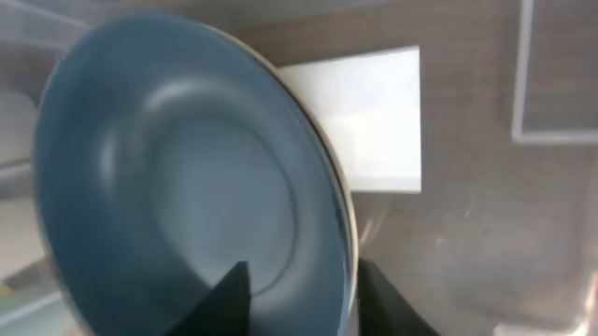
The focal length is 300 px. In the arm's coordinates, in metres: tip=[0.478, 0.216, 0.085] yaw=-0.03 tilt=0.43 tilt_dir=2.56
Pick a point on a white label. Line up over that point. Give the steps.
White label: at (363, 121)
Spot straight below the gripper: (351, 198)
Gap right in the picture ~ 0.005 m
Gap up in the picture ~ 0.044 m
Picture right, in the arm's axes = (cos(yaw), sin(yaw)) = (cos(-0.03), sin(-0.03)) = (1.000, -0.030)
Picture up, in the arm's axes = (-sin(yaw), cos(yaw)) = (0.030, 1.000)
Move = gap right * picture right + gap up * picture up = 0.005 * (1.000, -0.030) + 0.044 * (0.030, 1.000) = (0.006, 0.044) m
Target = tip + move = (0.478, 0.216) + (0.006, 0.044) = (0.484, 0.260) m
Length of the move = sqrt(0.006**2 + 0.044**2) = 0.044 m
Lined up before the move (within 0.02 m)? 0.044 >= 0.02, so no
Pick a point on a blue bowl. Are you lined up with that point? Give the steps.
Blue bowl: at (187, 187)
Spot straight below the gripper: (351, 198)
Gap right in the picture ~ -0.112 m
Gap up in the picture ~ -0.003 m
Picture right, in the arm's axes = (cos(yaw), sin(yaw)) = (cos(-0.03), sin(-0.03)) = (1.000, -0.030)
Picture up, in the arm's axes = (-sin(yaw), cos(yaw)) = (0.030, 1.000)
Move = gap right * picture right + gap up * picture up = -0.112 * (1.000, -0.030) + (-0.003) * (0.030, 1.000) = (-0.112, 0.000) m
Target = tip + move = (0.478, 0.216) + (-0.112, 0.000) = (0.366, 0.216) m
Length of the move = sqrt((-0.112)**2 + 0.000**2) = 0.112 m
Lined up (within 0.02 m)? 0.112 >= 0.02, so no
